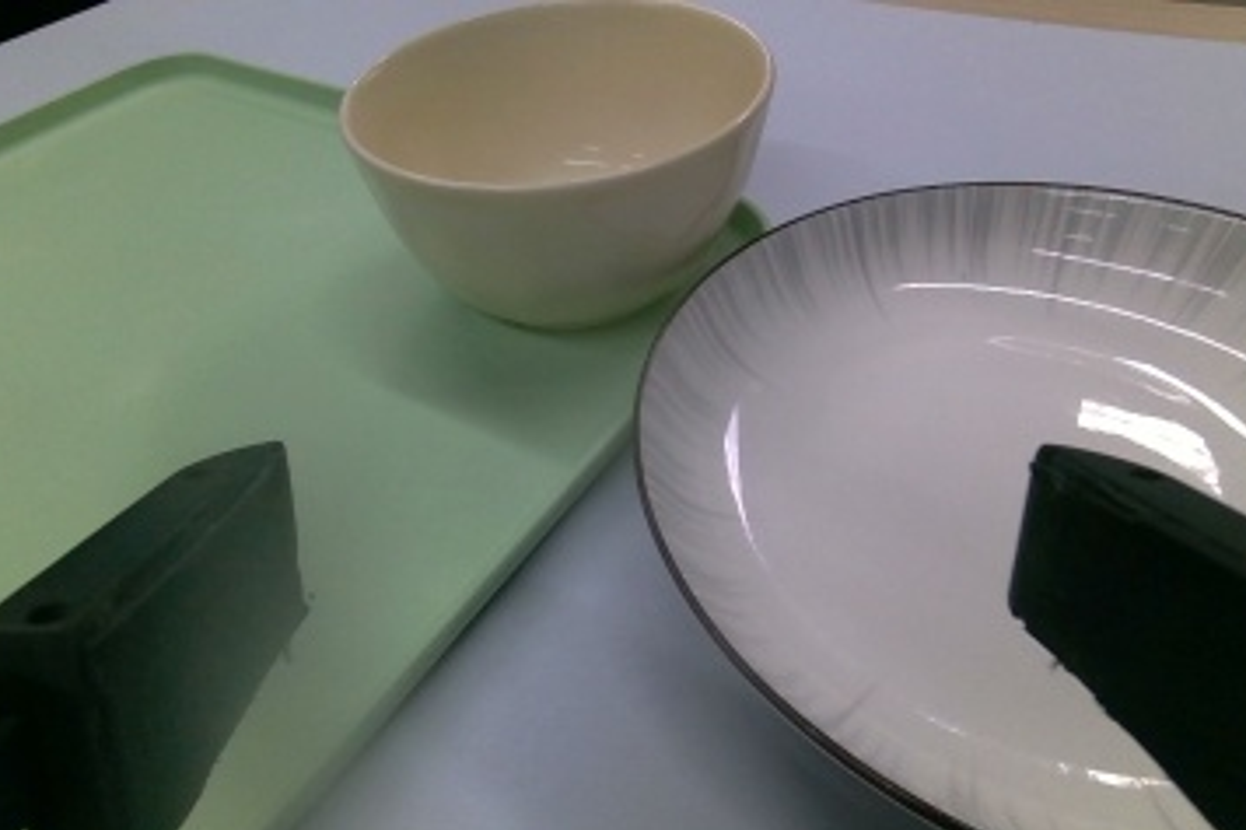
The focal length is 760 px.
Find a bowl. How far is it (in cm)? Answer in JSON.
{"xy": [561, 148], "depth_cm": 27.5}
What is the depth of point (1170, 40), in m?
0.33
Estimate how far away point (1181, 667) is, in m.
0.07
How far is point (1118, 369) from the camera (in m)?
0.20
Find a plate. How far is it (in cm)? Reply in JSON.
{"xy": [981, 457], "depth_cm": 18.6}
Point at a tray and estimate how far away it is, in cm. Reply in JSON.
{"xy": [54, 316], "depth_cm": 27.1}
